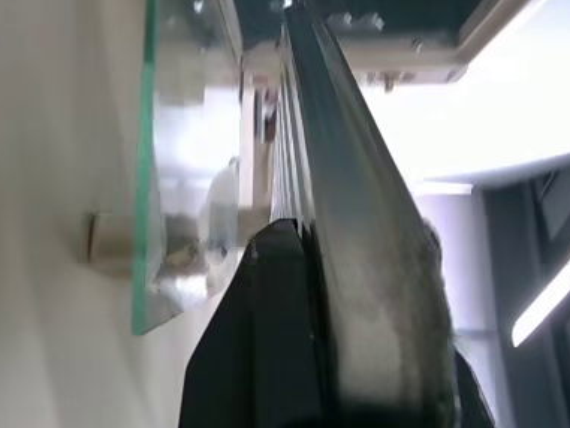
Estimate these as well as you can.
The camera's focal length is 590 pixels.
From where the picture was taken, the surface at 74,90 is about 16 centimeters away.
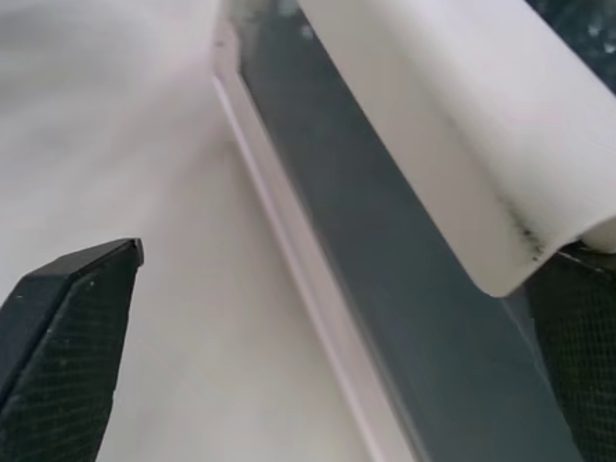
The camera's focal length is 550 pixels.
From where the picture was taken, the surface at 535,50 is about 8 centimeters away.
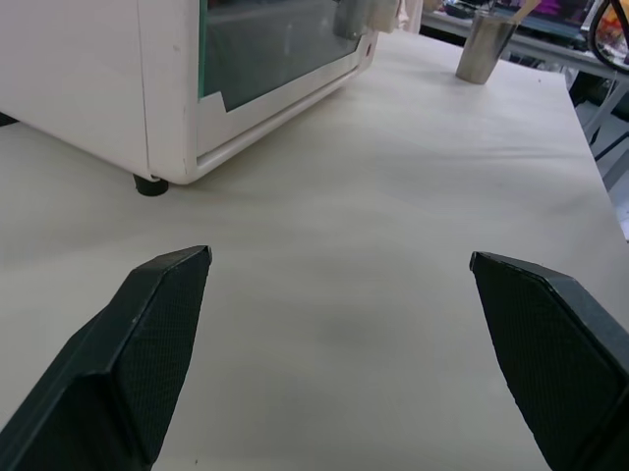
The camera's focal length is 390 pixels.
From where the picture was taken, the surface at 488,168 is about 32 centimeters away.
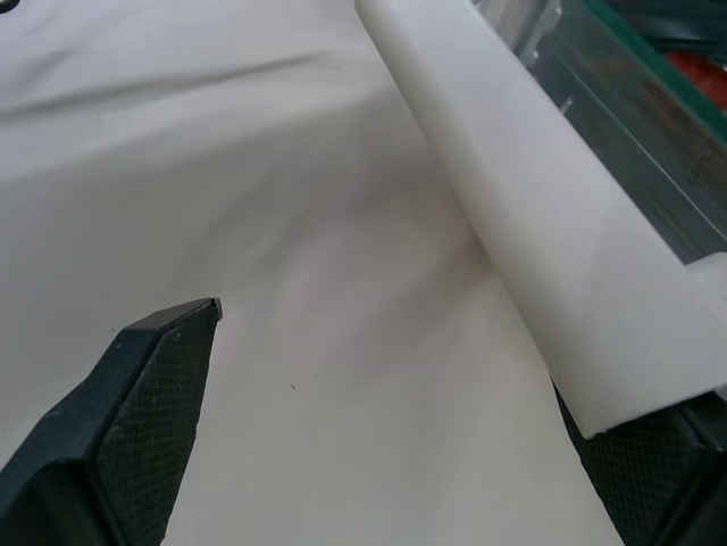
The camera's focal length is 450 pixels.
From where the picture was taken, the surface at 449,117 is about 9 centimeters away.
